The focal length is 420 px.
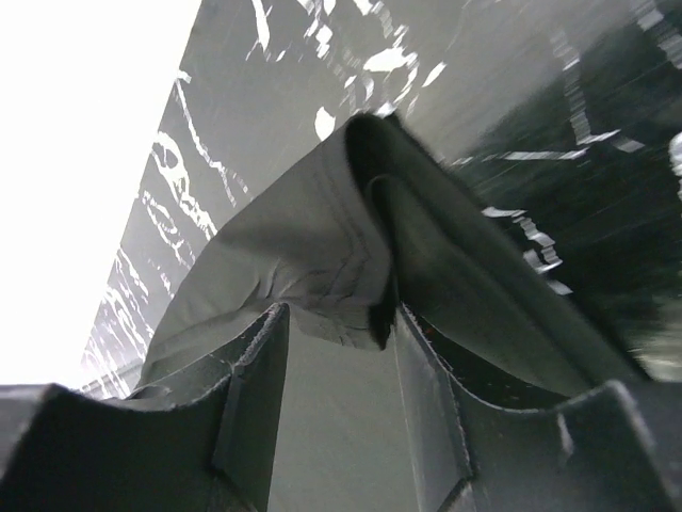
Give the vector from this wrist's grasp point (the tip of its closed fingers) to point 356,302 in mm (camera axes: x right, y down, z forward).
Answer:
(6, -4, 1)

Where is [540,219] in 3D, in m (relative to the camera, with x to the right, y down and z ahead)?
(0.052, -0.011, 0.110)

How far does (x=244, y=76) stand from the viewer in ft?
0.534

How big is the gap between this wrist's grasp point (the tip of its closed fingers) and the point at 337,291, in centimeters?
1.1

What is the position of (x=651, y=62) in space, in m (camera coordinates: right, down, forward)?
(0.063, -0.040, 0.084)

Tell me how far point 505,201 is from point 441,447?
0.067m

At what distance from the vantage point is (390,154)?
0.433 ft

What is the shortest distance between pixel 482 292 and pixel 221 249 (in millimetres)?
132

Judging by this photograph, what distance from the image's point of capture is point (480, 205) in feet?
0.391

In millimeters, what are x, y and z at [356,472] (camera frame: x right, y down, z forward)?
(6, 109, 214)

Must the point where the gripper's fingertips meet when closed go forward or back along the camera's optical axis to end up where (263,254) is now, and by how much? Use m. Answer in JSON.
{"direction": "forward", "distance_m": 0.038}

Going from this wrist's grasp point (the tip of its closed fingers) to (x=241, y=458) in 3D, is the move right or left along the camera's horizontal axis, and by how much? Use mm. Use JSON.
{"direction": "left", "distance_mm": 19}

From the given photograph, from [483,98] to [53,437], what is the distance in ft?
0.364

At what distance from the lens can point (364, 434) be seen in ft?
0.649

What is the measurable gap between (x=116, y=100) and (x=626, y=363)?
0.876 feet

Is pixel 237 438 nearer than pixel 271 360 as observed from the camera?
Yes

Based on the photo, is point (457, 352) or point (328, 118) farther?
point (328, 118)

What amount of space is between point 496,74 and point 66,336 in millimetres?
608

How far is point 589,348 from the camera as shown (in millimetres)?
113

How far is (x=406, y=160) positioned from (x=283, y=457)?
0.215 meters

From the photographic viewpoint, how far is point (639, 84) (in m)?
0.087

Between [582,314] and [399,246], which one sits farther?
[399,246]

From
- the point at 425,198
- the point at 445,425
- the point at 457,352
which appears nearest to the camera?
the point at 445,425

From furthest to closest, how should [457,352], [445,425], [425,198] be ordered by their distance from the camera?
1. [425,198]
2. [457,352]
3. [445,425]

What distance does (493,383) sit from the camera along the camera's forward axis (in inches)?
3.14

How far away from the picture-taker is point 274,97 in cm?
15.6

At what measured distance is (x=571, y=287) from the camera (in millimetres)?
111
